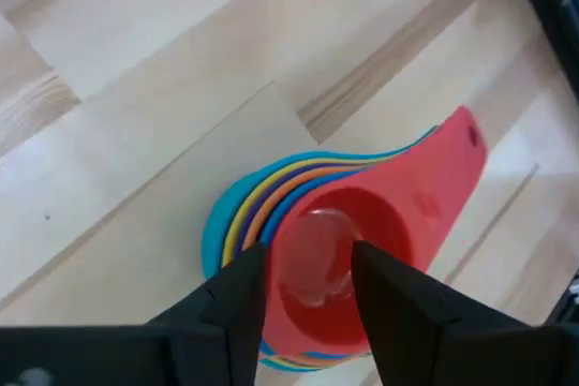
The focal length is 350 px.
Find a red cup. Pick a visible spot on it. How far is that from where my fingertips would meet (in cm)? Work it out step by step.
Where the fingertips would meet: pixel (308, 257), depth ≈ 11.0 cm
Red cup: pixel (394, 205), depth ≈ 12.8 cm
Forward = object depth − fingertip depth = 12.8 − 11.0 = 1.8 cm
Right of the fingertips ≈ 3.3 cm
Down from the fingertips ≈ -1.6 cm
Total distance = √(forward² + right² + down²) = √(1.8² + 3.3² + (-1.6)²) = 4.1 cm
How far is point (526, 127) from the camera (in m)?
0.269
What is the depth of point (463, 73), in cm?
24.1
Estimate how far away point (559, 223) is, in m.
0.286
